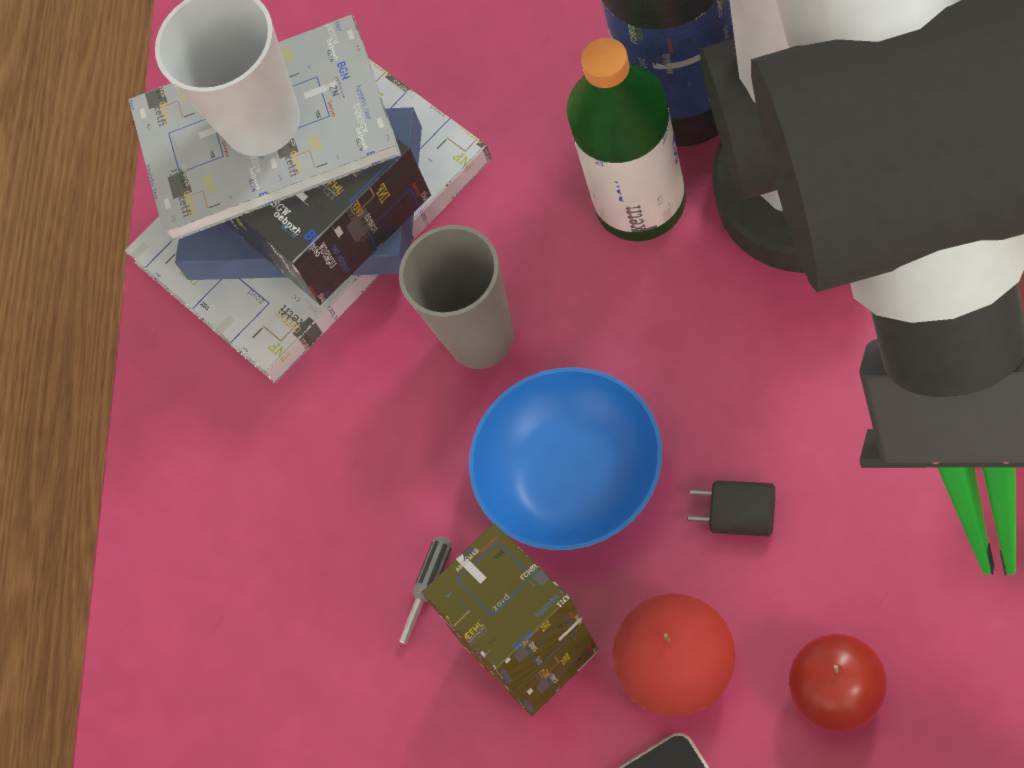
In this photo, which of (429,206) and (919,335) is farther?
(429,206)

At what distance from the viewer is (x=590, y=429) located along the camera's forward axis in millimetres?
1313

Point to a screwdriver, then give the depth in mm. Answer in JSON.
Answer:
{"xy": [424, 577], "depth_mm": 1282}

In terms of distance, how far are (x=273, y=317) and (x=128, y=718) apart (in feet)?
1.009

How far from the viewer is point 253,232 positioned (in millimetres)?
1307

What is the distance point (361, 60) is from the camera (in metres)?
1.316

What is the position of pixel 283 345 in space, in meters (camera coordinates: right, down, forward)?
(-0.168, -0.028, 1.367)

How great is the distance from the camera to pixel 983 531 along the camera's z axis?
0.954 metres

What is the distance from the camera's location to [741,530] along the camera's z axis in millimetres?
1252

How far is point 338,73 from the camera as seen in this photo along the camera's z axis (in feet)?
4.314

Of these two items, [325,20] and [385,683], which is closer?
[385,683]

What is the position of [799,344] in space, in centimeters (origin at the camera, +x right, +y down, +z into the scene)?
(20.3, -2.8, 131.4)

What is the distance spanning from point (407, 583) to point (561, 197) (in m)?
0.316

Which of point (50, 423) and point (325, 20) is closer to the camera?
point (325, 20)

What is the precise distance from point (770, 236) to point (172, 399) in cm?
45.8

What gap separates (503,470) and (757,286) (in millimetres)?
227

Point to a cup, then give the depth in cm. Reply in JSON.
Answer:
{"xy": [220, 57], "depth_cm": 128.2}

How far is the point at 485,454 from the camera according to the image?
1.299 metres

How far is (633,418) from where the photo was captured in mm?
1293
